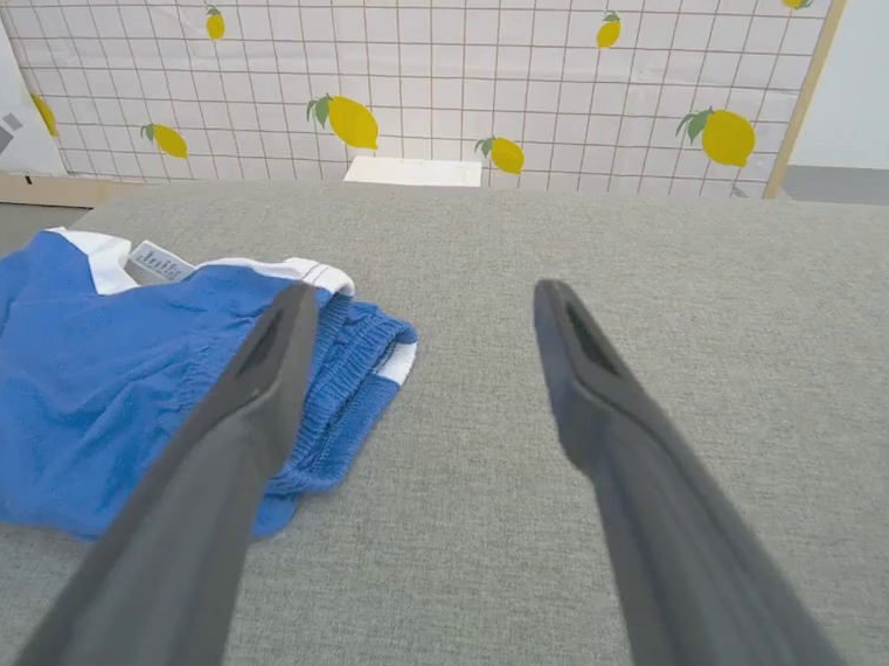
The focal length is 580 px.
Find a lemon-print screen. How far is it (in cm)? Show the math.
Location: (417, 11)
Edge pixels: (6, 28), (834, 28)
Span in pixels = 834 - 6 = 828 px
True span ≈ 126.7 cm
Distance = focal length × true span / span in pixels = 580 × 126.7 / 828 = 88.8 cm
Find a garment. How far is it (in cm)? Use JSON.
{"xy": [43, 387], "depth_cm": 22.5}
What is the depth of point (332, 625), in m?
0.194
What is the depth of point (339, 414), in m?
0.257
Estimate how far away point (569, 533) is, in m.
0.213
